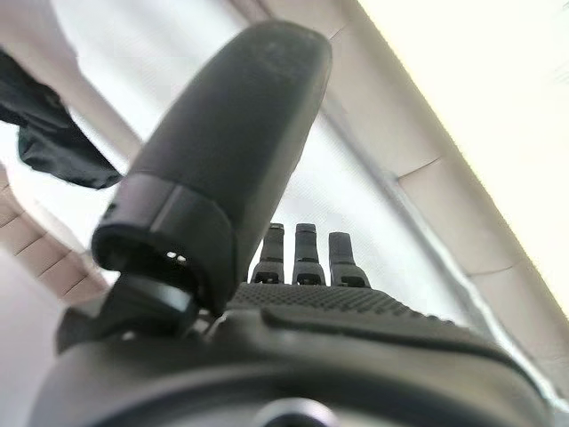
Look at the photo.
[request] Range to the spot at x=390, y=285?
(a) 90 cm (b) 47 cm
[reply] (b)
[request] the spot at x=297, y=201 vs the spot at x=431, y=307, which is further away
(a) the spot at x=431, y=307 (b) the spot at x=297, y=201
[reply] (a)
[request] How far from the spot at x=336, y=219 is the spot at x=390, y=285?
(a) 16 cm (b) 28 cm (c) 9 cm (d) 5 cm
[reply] (a)
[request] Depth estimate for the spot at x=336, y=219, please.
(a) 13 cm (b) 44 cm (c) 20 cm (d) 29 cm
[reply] (b)
